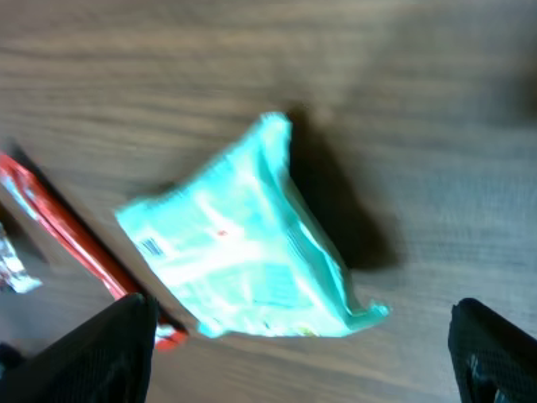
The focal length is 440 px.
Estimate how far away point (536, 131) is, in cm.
11.1
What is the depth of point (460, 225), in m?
0.136
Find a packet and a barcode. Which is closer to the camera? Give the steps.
Packet: pixel (235, 247), depth ~ 16.1 cm
Barcode: pixel (149, 243), depth ~ 19.2 cm
Compare the depths: 16.1 < 19.2
Closer to the camera: packet
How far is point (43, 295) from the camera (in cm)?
37.8
